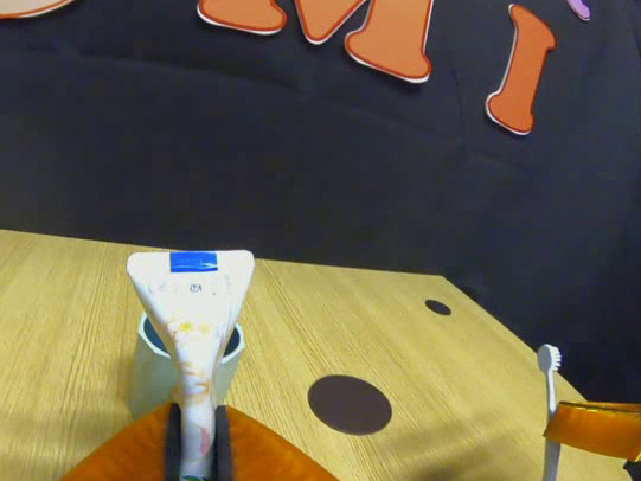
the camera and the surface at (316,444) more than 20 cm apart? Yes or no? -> Yes.
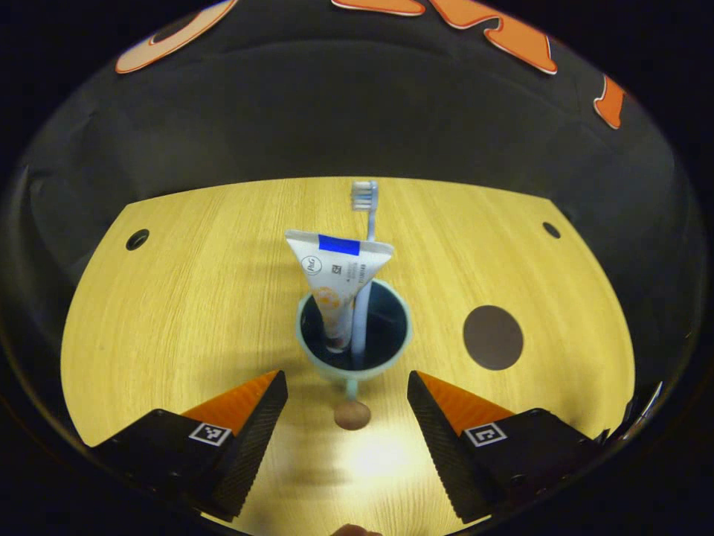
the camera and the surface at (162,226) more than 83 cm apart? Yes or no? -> No.
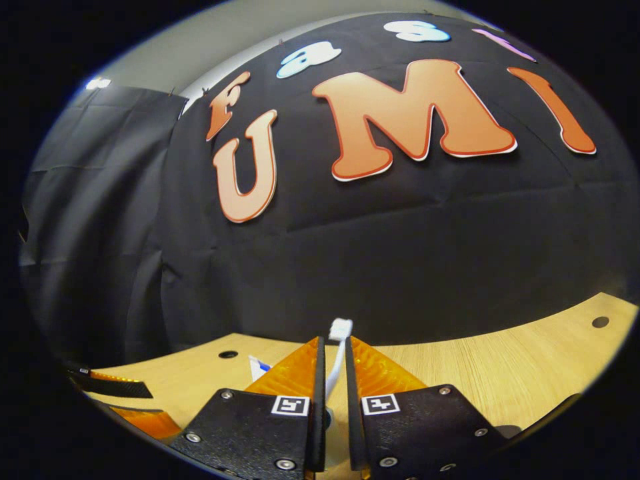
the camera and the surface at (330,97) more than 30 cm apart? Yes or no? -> Yes.
